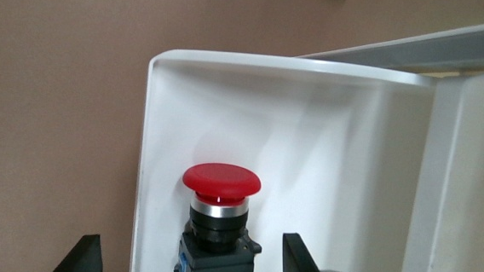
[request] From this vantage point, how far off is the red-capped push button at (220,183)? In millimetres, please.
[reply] 154 millimetres.
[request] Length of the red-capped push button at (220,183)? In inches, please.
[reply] 1.4 inches.
